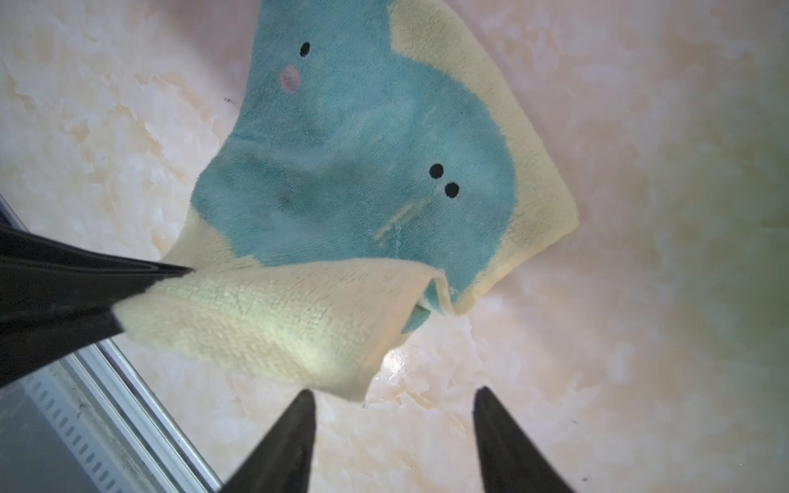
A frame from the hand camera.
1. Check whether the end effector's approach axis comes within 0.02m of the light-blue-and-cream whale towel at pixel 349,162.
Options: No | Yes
No
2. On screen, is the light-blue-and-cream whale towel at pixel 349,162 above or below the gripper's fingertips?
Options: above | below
above
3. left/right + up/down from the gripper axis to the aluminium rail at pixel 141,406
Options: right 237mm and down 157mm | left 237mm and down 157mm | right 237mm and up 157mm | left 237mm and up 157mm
left 237mm and down 157mm
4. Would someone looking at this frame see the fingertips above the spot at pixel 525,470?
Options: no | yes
yes
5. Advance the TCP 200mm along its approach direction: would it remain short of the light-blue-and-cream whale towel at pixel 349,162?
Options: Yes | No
No
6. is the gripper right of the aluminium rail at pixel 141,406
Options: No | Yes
Yes
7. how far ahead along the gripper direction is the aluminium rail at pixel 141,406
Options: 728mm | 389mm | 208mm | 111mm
111mm
